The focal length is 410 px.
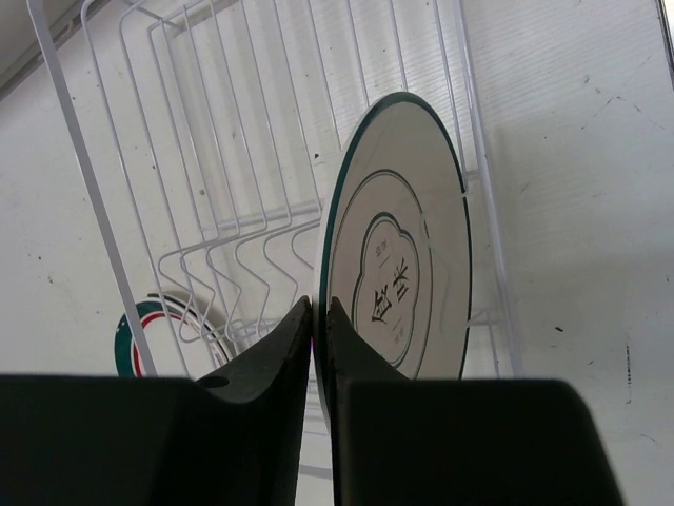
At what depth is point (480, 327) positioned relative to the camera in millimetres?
331

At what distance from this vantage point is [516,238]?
0.989 ft

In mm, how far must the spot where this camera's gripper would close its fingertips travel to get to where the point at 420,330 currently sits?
87

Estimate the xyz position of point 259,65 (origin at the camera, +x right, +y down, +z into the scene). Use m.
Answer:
(-0.068, -0.170, 0.361)

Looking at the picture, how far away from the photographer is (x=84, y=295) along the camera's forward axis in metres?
0.58

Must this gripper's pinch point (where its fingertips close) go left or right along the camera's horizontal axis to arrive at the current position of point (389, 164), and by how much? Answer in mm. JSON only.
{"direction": "right", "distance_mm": 29}

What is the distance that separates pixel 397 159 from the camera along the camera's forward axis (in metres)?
0.19

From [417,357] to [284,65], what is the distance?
0.27 metres

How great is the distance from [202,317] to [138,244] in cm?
12.7

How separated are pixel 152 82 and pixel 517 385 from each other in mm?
480

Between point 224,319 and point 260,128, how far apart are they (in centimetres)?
21.3

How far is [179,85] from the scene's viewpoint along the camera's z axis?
407 mm

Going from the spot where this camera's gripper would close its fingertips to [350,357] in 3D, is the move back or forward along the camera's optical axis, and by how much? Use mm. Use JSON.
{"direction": "back", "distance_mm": 60}

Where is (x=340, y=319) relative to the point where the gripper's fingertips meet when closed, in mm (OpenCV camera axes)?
(7, 1, -31)

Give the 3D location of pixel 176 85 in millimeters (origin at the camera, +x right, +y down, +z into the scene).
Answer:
(-161, -173, 409)

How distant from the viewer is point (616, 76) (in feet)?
0.82

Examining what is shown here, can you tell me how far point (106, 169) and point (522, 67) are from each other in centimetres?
45.6

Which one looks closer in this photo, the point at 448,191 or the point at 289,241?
the point at 448,191

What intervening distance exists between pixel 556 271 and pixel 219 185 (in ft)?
1.03

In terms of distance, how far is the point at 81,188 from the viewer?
52.4 centimetres

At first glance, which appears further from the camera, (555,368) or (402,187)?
(555,368)

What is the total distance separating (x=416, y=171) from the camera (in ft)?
0.66

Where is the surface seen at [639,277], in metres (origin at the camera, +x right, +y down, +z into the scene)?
(0.202, 0.012, 0.272)

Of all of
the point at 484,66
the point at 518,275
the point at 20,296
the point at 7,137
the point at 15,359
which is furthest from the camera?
the point at 15,359

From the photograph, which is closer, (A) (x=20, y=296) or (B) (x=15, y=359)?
(A) (x=20, y=296)

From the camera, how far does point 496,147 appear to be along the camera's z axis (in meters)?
0.29

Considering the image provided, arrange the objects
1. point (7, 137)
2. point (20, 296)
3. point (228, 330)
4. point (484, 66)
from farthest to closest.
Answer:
point (20, 296) > point (7, 137) > point (228, 330) > point (484, 66)
